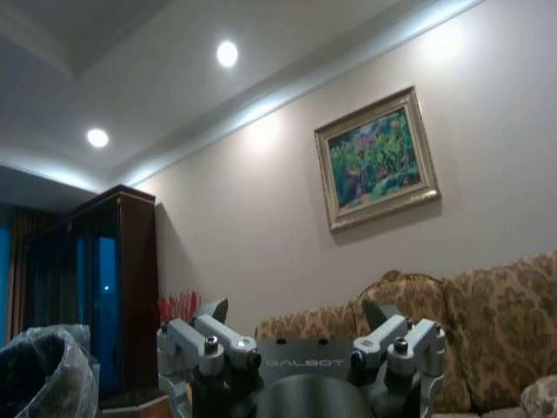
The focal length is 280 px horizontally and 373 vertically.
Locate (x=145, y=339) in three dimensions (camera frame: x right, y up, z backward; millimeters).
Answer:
(-1259, -872, -2619)

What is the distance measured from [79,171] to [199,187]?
1.419 m

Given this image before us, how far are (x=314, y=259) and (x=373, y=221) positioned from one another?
51.2 centimetres

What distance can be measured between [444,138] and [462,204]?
14.96 inches

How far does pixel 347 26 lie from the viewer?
2.318 meters

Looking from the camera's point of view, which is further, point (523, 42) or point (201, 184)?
point (201, 184)

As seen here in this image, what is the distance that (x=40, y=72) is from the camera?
2100mm

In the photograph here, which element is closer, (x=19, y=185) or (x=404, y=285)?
(x=404, y=285)

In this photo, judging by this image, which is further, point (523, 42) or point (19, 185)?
point (19, 185)

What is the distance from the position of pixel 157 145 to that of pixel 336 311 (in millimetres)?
2386

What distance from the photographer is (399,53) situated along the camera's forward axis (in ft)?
7.303

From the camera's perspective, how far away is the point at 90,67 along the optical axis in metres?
2.143

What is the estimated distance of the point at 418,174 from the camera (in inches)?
81.33

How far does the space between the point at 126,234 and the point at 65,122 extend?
941 mm

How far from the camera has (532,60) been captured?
6.117 feet

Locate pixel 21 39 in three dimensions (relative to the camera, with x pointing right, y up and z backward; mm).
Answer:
(-1756, 885, -1906)

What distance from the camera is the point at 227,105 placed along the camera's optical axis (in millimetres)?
2791

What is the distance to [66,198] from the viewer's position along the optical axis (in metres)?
3.220

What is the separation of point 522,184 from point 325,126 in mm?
1363

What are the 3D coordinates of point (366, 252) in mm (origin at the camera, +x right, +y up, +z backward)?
(647, -219, -2131)

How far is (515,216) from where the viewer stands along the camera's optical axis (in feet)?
5.884
